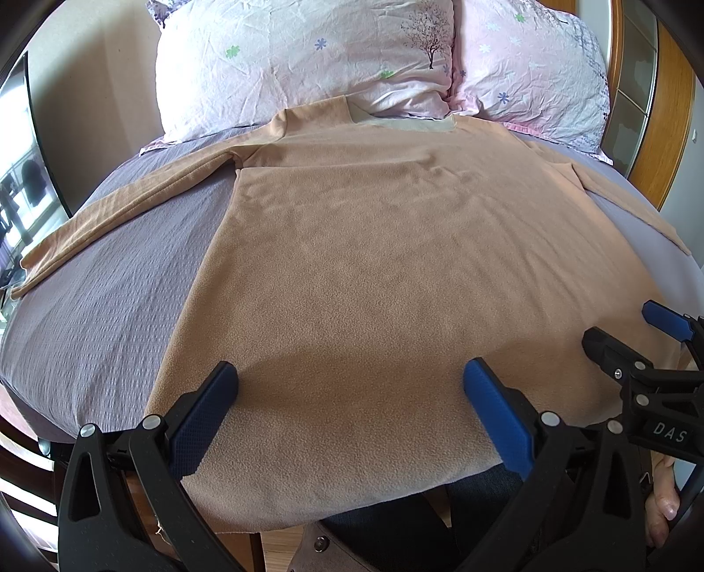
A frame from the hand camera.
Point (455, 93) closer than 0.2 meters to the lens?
no
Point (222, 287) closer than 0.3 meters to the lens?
yes
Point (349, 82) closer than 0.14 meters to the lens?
no
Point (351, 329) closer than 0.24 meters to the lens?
yes
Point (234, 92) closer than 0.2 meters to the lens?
no
